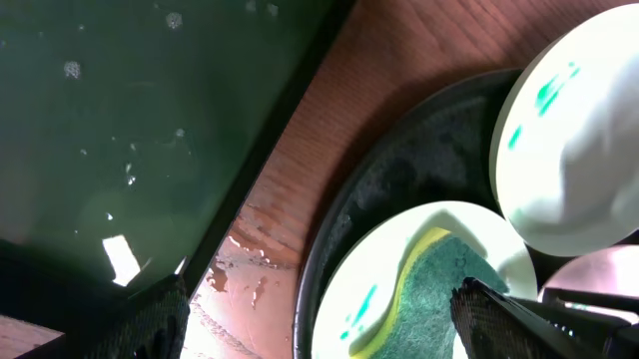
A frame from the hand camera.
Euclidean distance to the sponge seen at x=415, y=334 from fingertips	0.148 m.
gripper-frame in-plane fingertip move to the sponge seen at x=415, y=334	0.063 m to the right; 0.112 m down.
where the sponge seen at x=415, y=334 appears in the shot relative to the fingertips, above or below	Below.
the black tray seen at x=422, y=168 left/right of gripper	Right.
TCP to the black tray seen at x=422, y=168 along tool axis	0.143 m.
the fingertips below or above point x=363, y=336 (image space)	Above.
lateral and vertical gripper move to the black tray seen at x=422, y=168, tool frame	0.074 m to the right; 0.023 m down.
